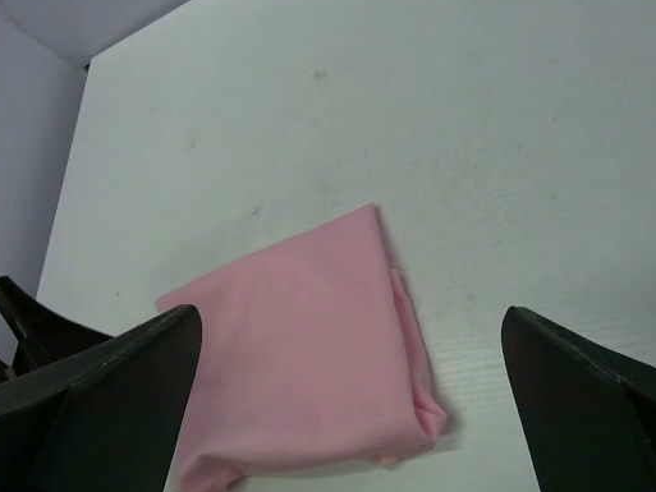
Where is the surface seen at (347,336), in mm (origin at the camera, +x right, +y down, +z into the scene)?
(16, 73, 404)

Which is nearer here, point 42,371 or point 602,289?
point 42,371

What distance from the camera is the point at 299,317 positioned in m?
0.440

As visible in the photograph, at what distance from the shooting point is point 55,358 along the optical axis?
0.344 metres

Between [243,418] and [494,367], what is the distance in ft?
0.665

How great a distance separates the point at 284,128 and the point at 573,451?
0.509 meters

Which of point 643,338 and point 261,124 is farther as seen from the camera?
point 261,124

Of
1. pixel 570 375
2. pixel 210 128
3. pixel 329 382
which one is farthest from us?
pixel 210 128

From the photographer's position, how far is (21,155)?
0.819 metres

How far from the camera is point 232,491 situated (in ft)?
1.454

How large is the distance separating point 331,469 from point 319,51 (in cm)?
44.0

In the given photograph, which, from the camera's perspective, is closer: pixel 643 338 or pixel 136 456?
pixel 136 456

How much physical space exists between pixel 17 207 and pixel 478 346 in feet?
2.437

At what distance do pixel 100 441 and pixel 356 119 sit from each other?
0.453 meters

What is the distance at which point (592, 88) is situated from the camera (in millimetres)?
384

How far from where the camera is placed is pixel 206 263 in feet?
1.841

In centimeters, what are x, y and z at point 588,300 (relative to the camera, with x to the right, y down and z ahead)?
(17.9, 3.8, 33.5)

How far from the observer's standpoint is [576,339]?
10.8 cm

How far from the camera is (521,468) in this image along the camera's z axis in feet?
1.066

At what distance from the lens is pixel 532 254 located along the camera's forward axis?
36.8 centimetres

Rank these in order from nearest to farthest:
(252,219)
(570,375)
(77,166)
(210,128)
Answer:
(570,375) < (252,219) < (210,128) < (77,166)

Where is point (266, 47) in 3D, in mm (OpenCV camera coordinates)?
(-77, -249, 637)

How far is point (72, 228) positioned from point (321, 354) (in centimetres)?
51.7
